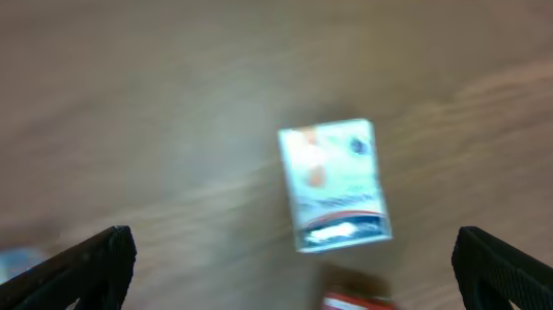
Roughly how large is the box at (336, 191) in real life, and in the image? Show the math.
True size ≈ 11.2 cm
Endpoints: (325, 124), (345, 246)
Size in pixels = √((345 − 325)² + (246 − 124)²) = 124 px
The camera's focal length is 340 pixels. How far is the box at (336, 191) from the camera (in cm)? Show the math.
Distance from the camera = focal length × true size / size in pixels = 340 × 11.2 / 124 = 30.7 cm
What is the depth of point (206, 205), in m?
0.333
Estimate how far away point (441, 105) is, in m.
0.362
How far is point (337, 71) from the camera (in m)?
0.360
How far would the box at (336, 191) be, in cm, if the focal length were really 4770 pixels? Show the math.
Distance from the camera = focal length × true size / size in pixels = 4770 × 11.2 / 124 = 430.8 cm
